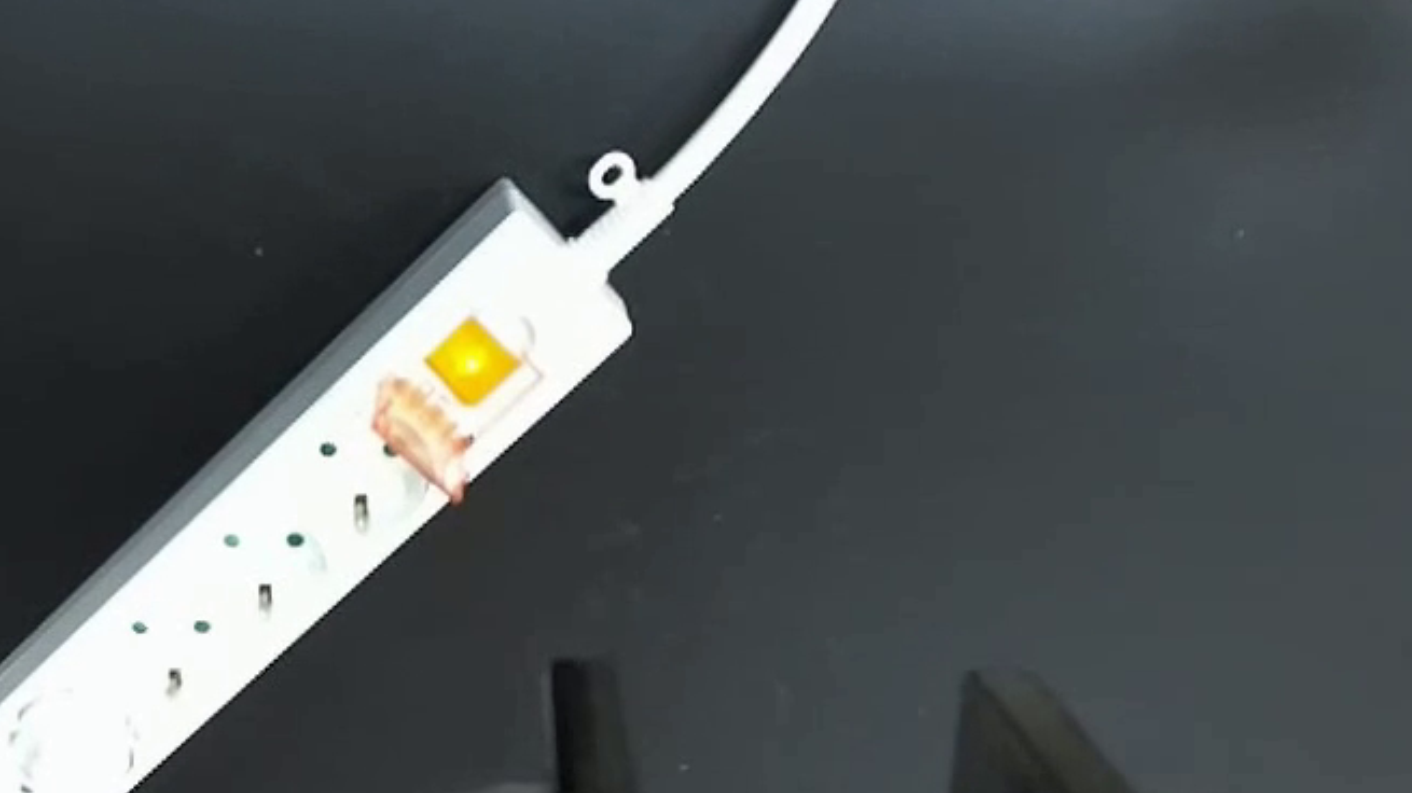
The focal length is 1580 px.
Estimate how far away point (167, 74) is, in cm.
43.2
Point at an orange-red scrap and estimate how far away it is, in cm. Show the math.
Pixel: (419, 436)
Edge pixels: (377, 392), (469, 484)
Size in pixels = sqrt((469 - 377)^2 + (484 - 392)^2) = 130 px
True size ≈ 3.6 cm
Distance from the camera = focal length * true size / size in pixels = 1580 * 3.6 / 130 = 43.8 cm
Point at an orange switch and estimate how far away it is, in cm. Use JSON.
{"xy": [471, 360], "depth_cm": 44.6}
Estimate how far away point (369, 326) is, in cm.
45.9
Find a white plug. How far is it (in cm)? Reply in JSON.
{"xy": [67, 755], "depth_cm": 47.9}
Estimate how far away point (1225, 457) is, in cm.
52.7
